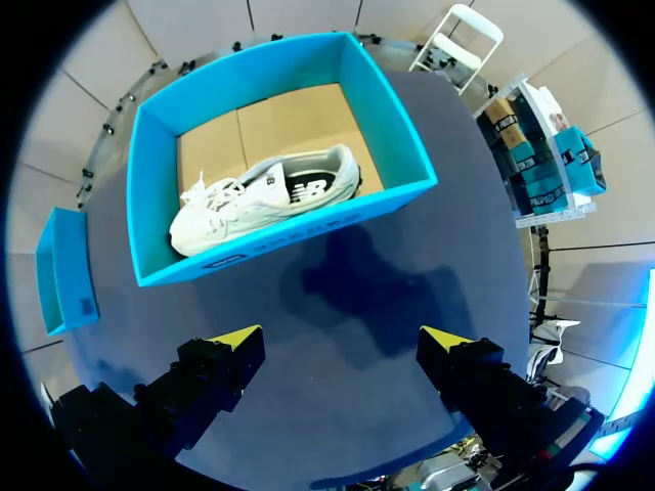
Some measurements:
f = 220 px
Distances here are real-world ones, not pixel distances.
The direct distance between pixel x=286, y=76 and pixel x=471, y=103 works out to 1930 mm.
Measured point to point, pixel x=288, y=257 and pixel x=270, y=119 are 257 mm apart.
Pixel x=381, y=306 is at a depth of 344 mm.
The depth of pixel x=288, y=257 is 329 mm.
